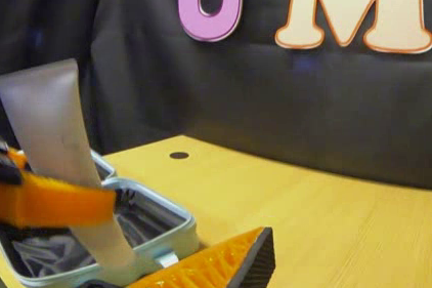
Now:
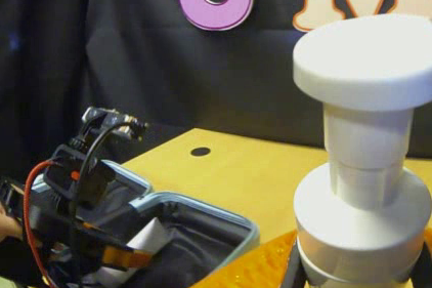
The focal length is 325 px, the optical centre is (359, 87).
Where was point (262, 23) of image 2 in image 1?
[249, 36]
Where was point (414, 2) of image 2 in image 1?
[392, 24]
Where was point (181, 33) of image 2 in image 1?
[177, 41]
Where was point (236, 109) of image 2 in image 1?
[218, 118]
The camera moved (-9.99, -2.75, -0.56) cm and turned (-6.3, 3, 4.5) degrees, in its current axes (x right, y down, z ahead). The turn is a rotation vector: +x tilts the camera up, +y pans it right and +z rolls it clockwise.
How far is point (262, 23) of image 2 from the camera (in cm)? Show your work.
Same point in image 1: (249, 36)
Lens distortion: too large to triangulate
Estimated depth ≈ 76.8 cm
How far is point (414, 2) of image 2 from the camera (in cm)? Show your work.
Same point in image 1: (392, 24)
Lens distortion: too large to triangulate
Estimated depth ≈ 71.0 cm
